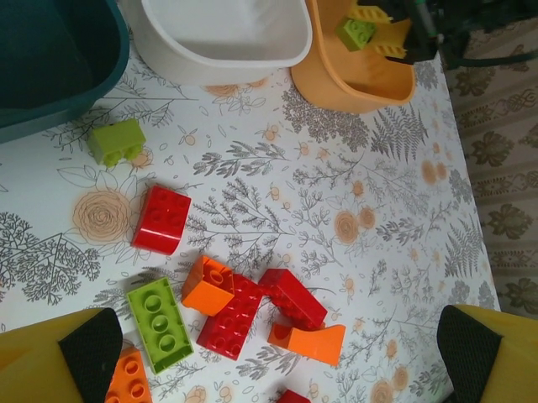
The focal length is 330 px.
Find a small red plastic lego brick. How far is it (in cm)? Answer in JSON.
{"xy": [290, 295], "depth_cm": 29.0}
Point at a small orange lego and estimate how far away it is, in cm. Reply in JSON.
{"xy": [208, 287], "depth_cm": 25.0}
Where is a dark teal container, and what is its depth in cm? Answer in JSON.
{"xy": [64, 48], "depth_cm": 24.3}
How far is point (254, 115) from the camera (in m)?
0.339
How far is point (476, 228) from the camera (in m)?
0.575
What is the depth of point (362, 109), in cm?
40.3
